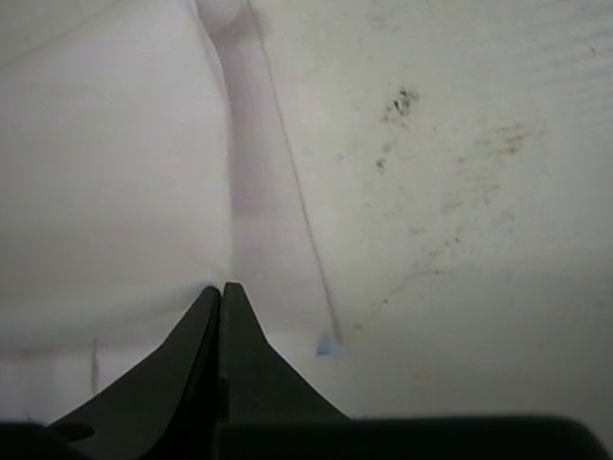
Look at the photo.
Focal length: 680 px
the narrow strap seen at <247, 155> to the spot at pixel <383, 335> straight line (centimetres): 7.1
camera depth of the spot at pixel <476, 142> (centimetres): 18.8
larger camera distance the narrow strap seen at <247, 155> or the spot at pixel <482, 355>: narrow strap seen at <247, 155>
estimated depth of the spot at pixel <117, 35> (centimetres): 24.0
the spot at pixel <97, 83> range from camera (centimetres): 24.7
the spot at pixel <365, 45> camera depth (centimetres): 20.0
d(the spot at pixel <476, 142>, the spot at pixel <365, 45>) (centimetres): 4.3
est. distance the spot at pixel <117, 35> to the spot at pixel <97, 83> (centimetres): 2.0
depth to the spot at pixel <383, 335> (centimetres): 20.4
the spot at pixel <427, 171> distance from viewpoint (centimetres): 19.5
